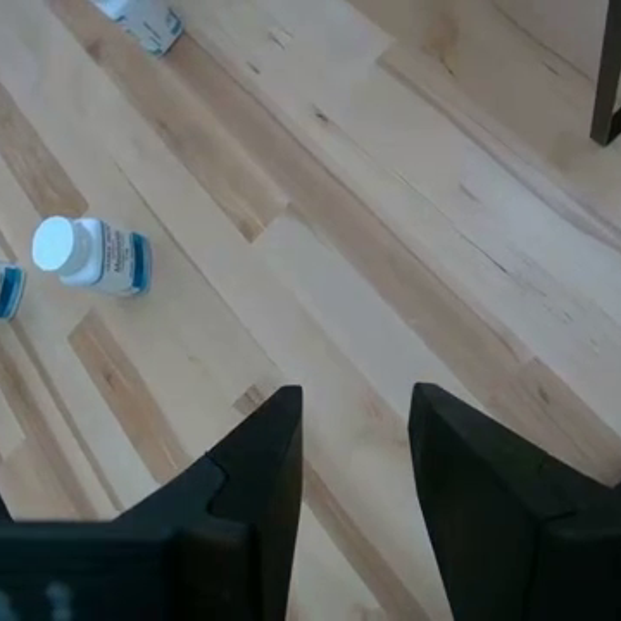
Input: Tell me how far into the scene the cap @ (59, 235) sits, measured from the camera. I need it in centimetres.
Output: 38.3 cm.
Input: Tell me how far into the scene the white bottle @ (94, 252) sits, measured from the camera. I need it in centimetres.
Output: 39.6 cm.
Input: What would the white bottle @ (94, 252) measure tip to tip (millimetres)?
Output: 85 mm.
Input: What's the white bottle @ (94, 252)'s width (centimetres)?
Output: 4.9 cm.
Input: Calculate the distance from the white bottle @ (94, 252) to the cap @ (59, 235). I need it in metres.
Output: 0.025 m.
